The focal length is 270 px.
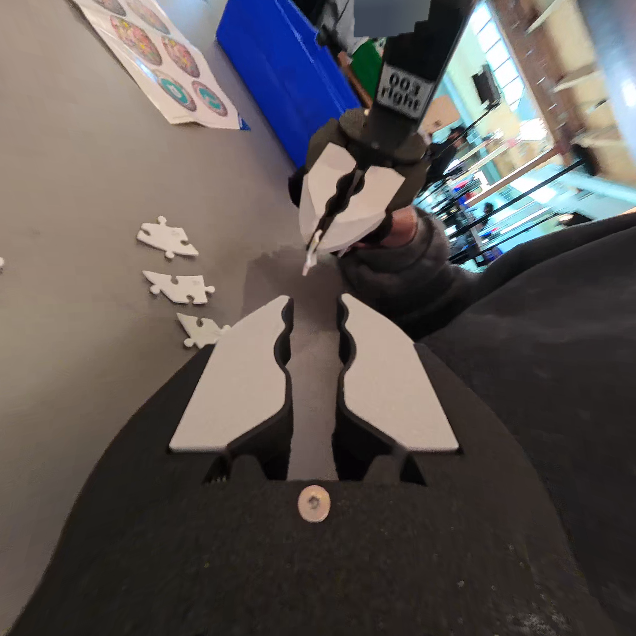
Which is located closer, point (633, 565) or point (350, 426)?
point (350, 426)

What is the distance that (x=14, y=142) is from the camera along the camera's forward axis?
0.500 ft

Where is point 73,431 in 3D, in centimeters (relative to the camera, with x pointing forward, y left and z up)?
(12.1, 11.1, -5.1)

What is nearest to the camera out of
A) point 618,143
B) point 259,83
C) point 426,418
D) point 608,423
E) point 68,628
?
point 68,628

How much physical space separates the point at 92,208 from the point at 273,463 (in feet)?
0.664

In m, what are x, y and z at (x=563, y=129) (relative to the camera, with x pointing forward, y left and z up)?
(4.902, -4.507, 3.460)

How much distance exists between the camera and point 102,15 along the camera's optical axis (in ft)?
0.801

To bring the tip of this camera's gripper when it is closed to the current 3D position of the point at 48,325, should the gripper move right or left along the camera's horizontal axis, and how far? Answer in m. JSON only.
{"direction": "left", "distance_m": 0.130}

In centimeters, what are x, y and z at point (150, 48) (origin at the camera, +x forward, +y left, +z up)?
(28.0, 17.6, 28.4)

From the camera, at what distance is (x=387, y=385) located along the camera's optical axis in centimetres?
7.8

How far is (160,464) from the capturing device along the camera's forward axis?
0.059 meters

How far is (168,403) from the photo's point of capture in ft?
0.237

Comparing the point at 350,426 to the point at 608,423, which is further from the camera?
the point at 608,423

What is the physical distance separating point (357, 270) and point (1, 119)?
303 millimetres

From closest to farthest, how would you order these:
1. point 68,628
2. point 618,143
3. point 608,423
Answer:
point 68,628 < point 608,423 < point 618,143

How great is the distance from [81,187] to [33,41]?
0.124 metres

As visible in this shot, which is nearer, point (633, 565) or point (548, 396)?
point (633, 565)

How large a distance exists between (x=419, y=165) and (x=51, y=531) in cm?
29.3

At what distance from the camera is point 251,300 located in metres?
0.235

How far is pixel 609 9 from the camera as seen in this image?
2.471 meters

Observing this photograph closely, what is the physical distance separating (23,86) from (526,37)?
7519mm

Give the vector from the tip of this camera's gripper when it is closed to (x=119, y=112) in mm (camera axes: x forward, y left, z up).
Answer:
(74, 160, 158)

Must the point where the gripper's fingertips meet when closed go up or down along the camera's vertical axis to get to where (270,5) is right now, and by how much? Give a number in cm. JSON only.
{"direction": "up", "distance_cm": 40.6}

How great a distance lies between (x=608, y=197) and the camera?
3.852m

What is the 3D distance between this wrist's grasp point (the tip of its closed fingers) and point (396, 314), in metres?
0.242

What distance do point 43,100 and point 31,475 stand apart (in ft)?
0.744

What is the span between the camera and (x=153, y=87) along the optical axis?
0.847 feet
